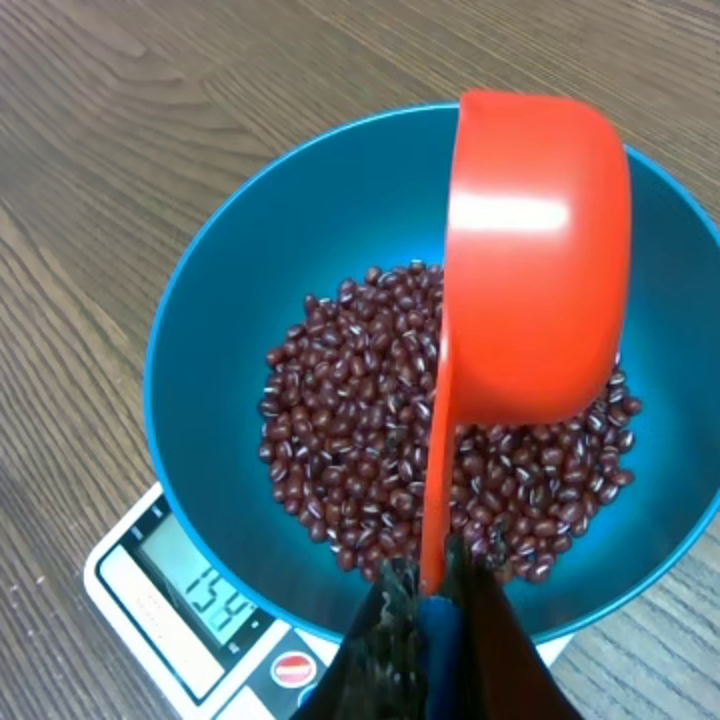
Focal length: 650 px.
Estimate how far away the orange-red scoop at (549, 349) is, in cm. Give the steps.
Actual size ≈ 2.9 cm
Opposite edges: (440, 341), (614, 355)
Size in the image = √((614 − 440)² + (355 − 341)²) = 175 px
Depth = focal length × actual size / size in the image = 650 × 2.9 / 175 = 10.8 cm
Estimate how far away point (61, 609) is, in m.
0.252
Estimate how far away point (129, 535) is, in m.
0.246
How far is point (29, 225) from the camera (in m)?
0.340
